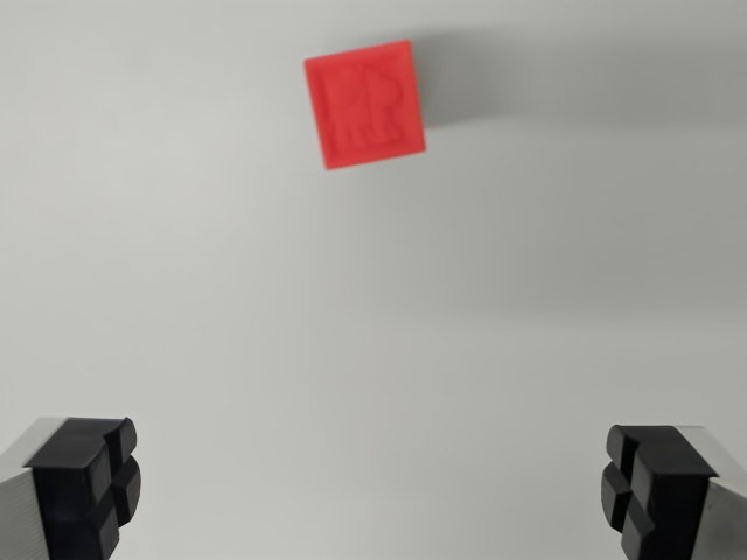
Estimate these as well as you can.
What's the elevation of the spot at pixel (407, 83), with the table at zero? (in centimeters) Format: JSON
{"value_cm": 10.4}
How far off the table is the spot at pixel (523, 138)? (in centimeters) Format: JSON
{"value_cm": 0.0}
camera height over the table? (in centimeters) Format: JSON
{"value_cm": 41.9}
